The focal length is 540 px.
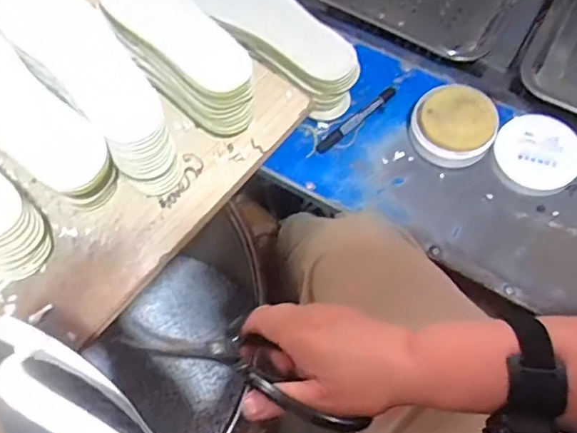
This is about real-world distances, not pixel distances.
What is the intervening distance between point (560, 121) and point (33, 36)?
24.63 inches

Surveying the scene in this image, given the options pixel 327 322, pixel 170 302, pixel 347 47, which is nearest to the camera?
pixel 327 322

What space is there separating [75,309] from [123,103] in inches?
8.64

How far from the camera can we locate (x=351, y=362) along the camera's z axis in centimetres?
37.3

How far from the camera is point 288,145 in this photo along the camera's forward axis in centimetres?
71.3

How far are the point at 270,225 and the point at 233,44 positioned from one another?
51.9 centimetres

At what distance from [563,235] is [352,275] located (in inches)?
11.28

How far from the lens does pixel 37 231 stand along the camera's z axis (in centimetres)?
55.5

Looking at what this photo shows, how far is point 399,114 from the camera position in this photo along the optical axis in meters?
0.722

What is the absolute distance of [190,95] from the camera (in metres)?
0.614

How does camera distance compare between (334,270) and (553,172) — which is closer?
(334,270)

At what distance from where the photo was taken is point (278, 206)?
117.0 centimetres

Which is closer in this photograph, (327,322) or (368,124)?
(327,322)

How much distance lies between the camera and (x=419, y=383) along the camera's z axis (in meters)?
0.367

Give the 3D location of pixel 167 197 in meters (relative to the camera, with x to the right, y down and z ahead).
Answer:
(-0.139, -0.021, 0.625)

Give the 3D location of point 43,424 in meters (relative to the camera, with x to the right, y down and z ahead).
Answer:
(-0.133, 0.112, 0.292)

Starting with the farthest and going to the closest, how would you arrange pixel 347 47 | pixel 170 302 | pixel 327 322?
pixel 170 302
pixel 347 47
pixel 327 322

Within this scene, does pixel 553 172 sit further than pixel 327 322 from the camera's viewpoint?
Yes

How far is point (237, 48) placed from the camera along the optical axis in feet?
1.966

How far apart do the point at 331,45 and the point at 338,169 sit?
0.154 m

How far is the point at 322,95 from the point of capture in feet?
2.283

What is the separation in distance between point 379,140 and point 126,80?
33.0 cm

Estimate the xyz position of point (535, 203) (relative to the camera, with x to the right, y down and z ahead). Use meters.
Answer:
(0.310, -0.016, 0.686)
